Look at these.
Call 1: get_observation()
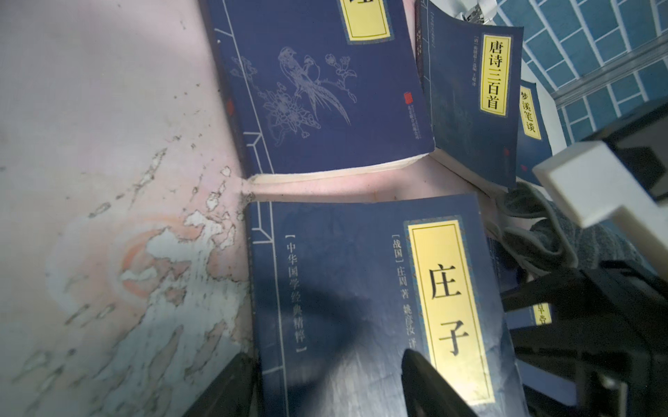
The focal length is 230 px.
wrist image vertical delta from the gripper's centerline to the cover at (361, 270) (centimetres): up: 2
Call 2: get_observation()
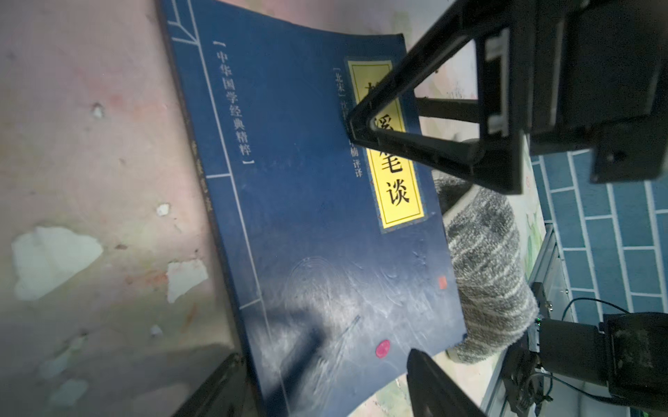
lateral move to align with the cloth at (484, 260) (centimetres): right: 11
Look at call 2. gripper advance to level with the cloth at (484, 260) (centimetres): 7
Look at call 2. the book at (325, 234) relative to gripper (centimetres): left: 0 / up: 3 / forward: 4
